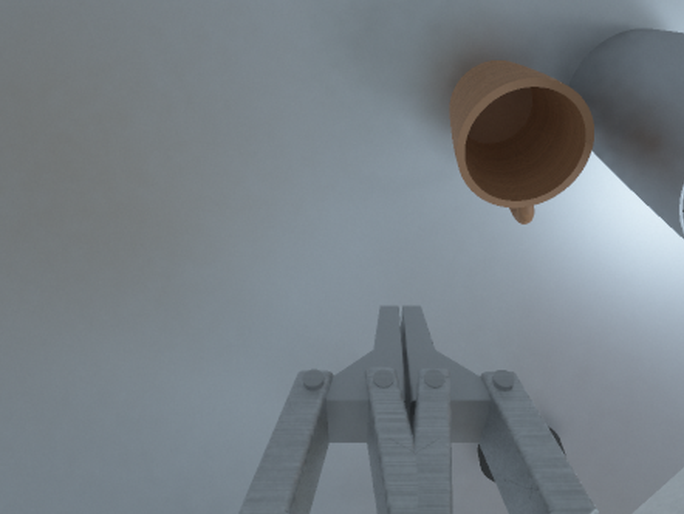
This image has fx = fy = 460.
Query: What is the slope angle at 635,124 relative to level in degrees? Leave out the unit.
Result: 89
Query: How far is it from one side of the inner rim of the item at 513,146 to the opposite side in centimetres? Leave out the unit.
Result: 6
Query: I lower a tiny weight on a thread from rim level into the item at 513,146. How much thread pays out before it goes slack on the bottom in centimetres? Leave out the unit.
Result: 8
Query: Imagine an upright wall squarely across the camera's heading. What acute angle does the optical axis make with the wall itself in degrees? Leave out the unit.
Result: 33
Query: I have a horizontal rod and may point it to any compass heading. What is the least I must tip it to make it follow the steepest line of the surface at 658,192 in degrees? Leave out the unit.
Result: 90
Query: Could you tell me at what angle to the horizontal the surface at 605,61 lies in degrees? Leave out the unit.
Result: 88
